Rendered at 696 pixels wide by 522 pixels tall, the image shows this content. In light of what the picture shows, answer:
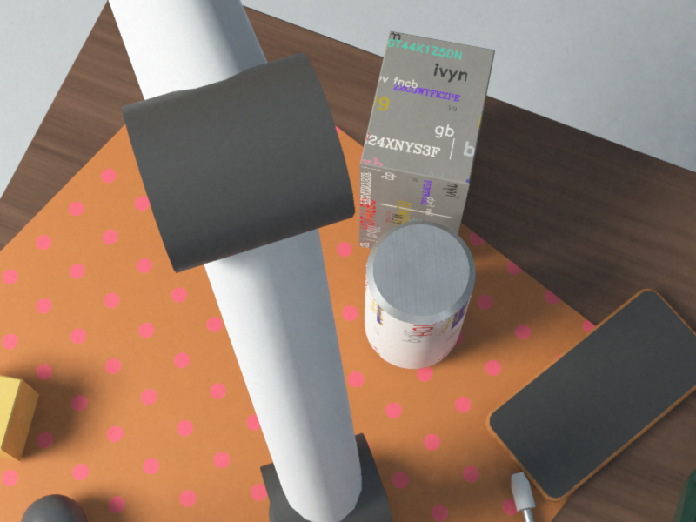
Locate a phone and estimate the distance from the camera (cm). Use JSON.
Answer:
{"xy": [598, 395], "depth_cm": 83.4}

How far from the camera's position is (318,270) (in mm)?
471

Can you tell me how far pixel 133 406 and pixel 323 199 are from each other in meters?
0.476

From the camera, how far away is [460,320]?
2.551ft

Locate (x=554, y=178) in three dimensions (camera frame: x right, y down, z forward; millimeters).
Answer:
(149, -59, 894)

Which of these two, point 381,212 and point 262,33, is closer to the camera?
point 381,212

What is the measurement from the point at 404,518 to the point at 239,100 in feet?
1.577

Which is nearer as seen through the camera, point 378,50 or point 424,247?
point 424,247

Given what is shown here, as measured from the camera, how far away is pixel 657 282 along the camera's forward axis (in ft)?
2.851

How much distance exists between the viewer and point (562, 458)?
2.692 feet

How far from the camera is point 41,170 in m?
0.899

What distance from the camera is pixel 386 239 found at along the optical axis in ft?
2.458

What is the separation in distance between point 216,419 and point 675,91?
110.6 centimetres

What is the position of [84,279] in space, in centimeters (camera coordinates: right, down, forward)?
(-18.5, 1.3, 87.0)

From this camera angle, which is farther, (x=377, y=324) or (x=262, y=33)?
(x=262, y=33)

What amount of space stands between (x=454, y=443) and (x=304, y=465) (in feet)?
0.790

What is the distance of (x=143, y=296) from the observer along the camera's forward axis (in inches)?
34.11

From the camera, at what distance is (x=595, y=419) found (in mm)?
829
